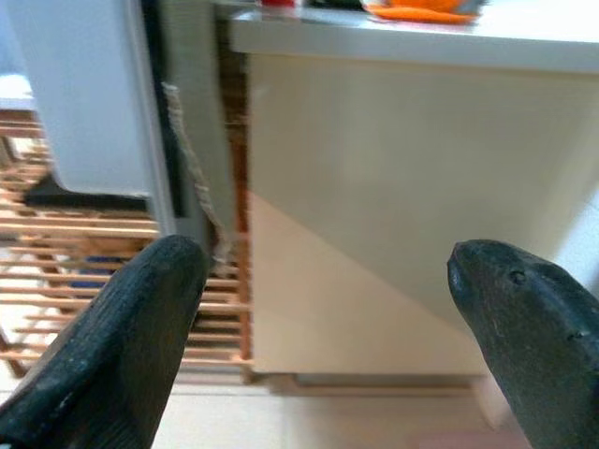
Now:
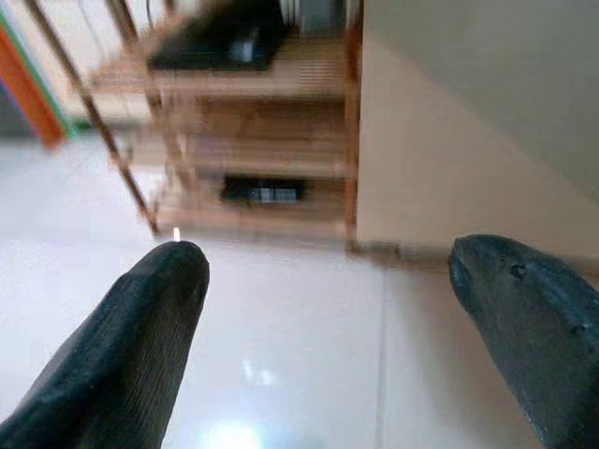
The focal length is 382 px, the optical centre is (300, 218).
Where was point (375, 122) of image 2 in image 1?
[266, 267]
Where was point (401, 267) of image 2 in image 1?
[298, 391]
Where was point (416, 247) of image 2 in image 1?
[311, 373]
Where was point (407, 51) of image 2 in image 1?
[291, 214]
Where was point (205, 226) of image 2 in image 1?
hidden
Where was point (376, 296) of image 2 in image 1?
[276, 429]
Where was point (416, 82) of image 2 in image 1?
[301, 237]
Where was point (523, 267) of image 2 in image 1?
on the gripper
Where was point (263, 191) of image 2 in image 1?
hidden
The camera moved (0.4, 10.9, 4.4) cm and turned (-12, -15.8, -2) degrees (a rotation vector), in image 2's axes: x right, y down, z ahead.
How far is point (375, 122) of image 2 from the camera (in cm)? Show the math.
In image 1: (266, 267)
Lens distortion: small
Without the rotation = (266, 267) rotated by (12, 15.8, 2) degrees = (372, 187)
Shift in y = 187 - 122 = 65 px
Pixels from centre = 187 - 218 = -31 px
Depth = (focal length * move down - pixels from centre * move ahead) / shift = (382 * 10.9 - (-31) * 4.4) / 65 = (4163.8 - (-136.4)) / 65 = 4300.2 / 65 = 66.2 cm
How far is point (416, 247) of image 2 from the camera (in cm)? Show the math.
In image 1: (311, 373)
Lens distortion: small
Without the rotation = (311, 373) rotated by (12, 15.8, 2) degrees = (412, 292)
Shift in y = 292 - 247 = 45 px
Pixels from centre = 292 - 218 = 74 px
Depth = (focal length * move down - pixels from centre * move ahead) / shift = (382 * 10.9 - 74 * 4.4) / 45 = (4163.8 - 325.6) / 45 = 3838.2 / 45 = 85.3 cm
